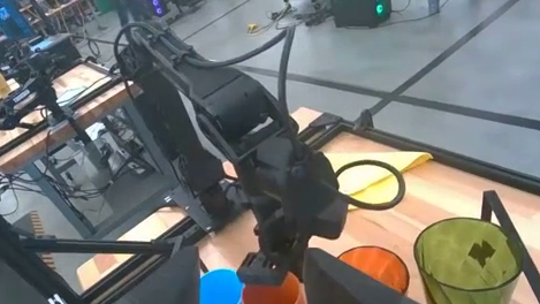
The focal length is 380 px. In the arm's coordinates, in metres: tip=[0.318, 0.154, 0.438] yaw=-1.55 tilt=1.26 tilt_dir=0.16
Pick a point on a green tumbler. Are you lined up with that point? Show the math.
Green tumbler: at (468, 253)
Where the gripper would land, going straight down: below the picture
Error right in the picture: about 0.136 m
Error up in the picture: about 0.194 m
Picture right, in the arm's axes = (cos(yaw), sin(yaw)) = (cos(-1.55), sin(-1.55)) = (0.021, -1.000)
Picture up, in the arm's axes = (-sin(yaw), cos(yaw)) = (1.000, 0.021)
Move = error right * picture right + error up * picture up = 0.136 * (0.021, -1.000) + 0.194 * (1.000, 0.021) = (0.197, -0.132) m
Target = tip + move = (0.318, 0.154) + (0.197, -0.132) = (0.515, 0.022) m
Distance to move = sqrt(0.197^2 + (-0.132)^2) = 0.237 m
Lined up (within 0.02 m)? 0.237 >= 0.02, so no
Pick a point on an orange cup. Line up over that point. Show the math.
Orange cup: at (372, 259)
Where the gripper would land, going straight down: below the picture
Error right in the picture: about 0.045 m
Error up in the picture: about 0.235 m
Picture right, in the arm's axes = (cos(yaw), sin(yaw)) = (cos(-1.55), sin(-1.55)) = (0.021, -1.000)
Picture up, in the arm's axes = (-sin(yaw), cos(yaw)) = (1.000, 0.021)
Move = error right * picture right + error up * picture up = 0.045 * (0.021, -1.000) + 0.235 * (1.000, 0.021) = (0.236, -0.040) m
Target = tip + move = (0.318, 0.154) + (0.236, -0.040) = (0.554, 0.114) m
Distance to move = sqrt(0.236^2 + (-0.040)^2) = 0.239 m
Lined up already (within 0.02 m)? 0.239 >= 0.02, so no
